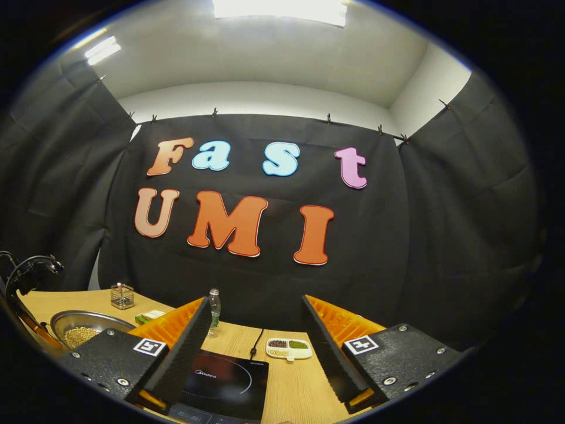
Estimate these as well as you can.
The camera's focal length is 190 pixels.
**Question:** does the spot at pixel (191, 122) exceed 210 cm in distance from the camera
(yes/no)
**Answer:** No.

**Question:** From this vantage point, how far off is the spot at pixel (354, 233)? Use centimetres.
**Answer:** 80.9 cm.

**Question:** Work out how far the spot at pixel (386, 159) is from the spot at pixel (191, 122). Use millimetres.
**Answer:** 1140 mm.

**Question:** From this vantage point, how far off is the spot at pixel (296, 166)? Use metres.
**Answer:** 0.881 m.

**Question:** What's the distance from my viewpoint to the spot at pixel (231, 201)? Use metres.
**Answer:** 0.831 m.

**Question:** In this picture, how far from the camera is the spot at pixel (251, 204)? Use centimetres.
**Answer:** 82.7 cm.

